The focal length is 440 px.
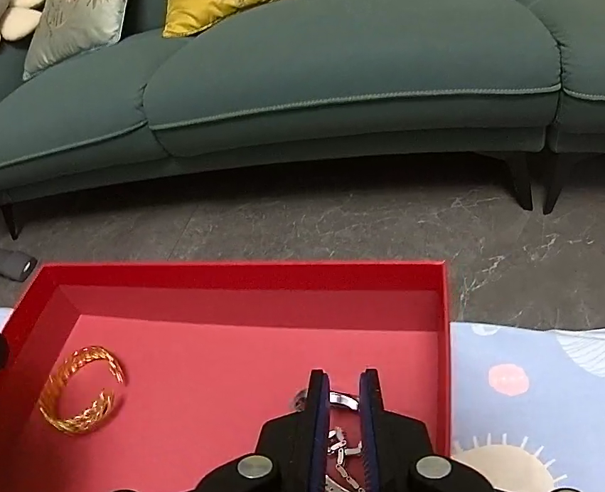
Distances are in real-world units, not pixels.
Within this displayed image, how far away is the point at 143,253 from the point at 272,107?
0.498 metres

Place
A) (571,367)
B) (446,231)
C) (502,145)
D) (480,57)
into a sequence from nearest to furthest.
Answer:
(571,367), (480,57), (502,145), (446,231)

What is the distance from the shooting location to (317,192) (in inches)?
38.56

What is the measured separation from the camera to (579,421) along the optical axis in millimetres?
152

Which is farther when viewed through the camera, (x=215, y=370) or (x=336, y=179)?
(x=336, y=179)

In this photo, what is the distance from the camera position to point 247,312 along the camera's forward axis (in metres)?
0.227

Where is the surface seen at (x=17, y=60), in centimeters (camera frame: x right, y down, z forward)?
(-92.1, -59.7, 108.9)

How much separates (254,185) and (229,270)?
869mm

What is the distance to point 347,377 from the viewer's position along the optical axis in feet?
0.655

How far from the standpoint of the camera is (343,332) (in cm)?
21.9

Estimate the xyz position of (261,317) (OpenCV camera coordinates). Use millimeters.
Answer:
(-21, 37, 226)

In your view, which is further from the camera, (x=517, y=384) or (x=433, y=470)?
(x=517, y=384)

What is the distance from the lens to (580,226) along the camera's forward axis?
2.404 feet

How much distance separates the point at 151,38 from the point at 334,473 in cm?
103.9

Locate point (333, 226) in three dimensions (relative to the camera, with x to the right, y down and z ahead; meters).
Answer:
(0.062, -0.041, 0.889)

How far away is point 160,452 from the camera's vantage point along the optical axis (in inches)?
7.49

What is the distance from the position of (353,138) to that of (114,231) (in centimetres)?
69.4

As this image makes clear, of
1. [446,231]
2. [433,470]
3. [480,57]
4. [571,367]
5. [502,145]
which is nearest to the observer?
[433,470]

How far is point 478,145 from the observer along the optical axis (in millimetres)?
679

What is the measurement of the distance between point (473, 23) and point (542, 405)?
25.09 inches

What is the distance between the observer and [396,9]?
26.77 inches

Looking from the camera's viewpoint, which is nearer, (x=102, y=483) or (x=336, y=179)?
(x=102, y=483)

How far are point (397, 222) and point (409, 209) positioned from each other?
0.148 ft
